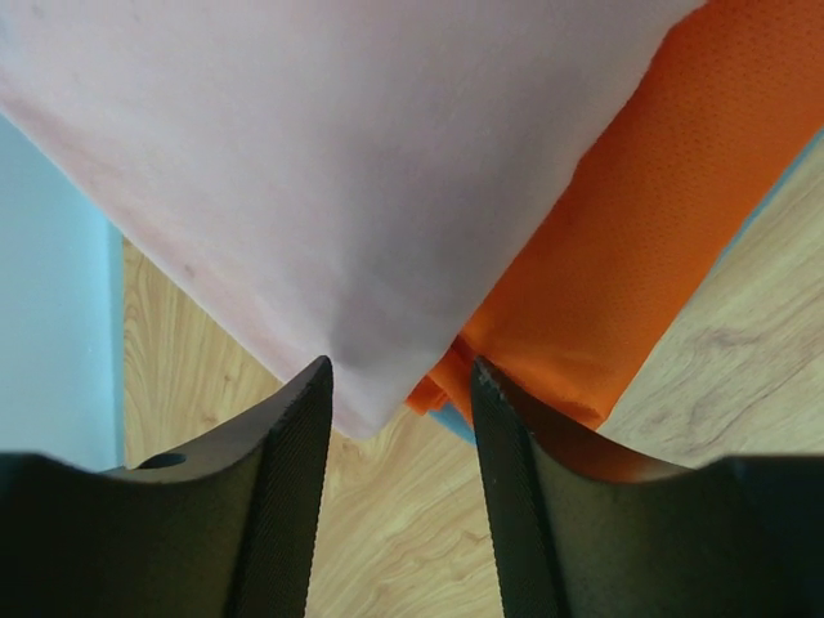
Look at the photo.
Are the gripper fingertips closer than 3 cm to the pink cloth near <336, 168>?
No
